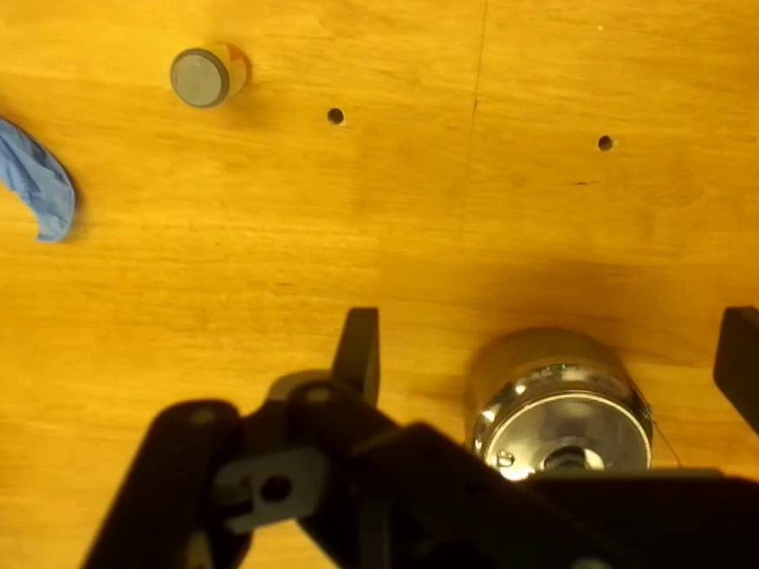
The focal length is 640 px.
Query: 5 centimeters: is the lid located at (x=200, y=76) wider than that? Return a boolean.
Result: false
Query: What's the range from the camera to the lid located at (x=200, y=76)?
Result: I'd say 31.7 centimeters.
